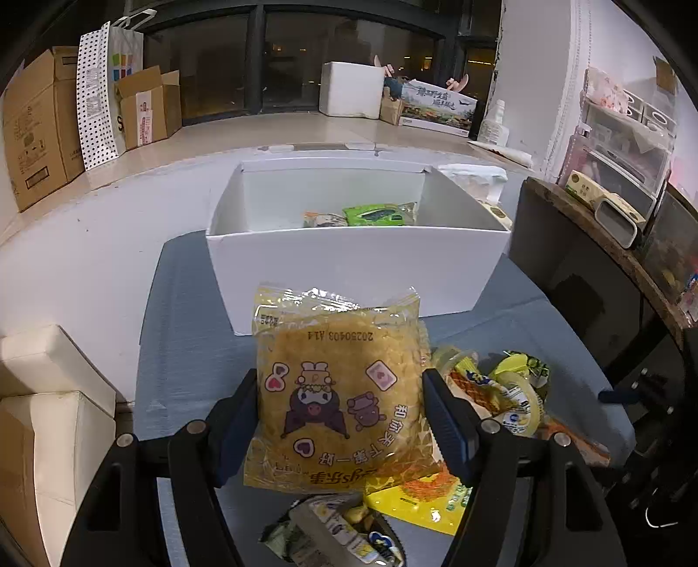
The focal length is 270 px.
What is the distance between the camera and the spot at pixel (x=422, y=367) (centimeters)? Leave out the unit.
11.8
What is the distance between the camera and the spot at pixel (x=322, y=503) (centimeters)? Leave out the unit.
12.3
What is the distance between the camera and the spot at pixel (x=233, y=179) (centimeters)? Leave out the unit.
27.9
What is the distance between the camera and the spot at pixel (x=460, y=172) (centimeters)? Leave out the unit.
34.4
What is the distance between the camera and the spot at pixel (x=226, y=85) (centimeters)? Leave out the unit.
58.9
